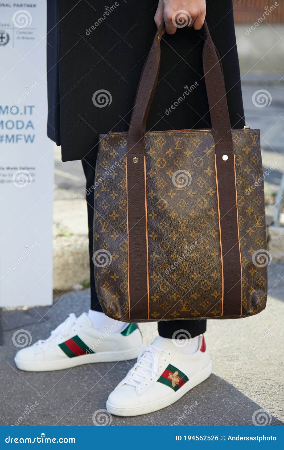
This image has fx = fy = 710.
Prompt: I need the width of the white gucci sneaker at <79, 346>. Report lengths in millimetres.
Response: The white gucci sneaker at <79, 346>: about 108 mm.

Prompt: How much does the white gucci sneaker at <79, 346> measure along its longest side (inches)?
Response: My estimate is 11.0 in.

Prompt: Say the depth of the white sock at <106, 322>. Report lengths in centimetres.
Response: About 155.9 cm from the camera.

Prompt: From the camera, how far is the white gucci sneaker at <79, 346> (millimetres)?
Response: I'd estimate 1557 mm.

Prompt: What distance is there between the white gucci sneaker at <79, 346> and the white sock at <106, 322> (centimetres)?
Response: My estimate is 7.6 cm.

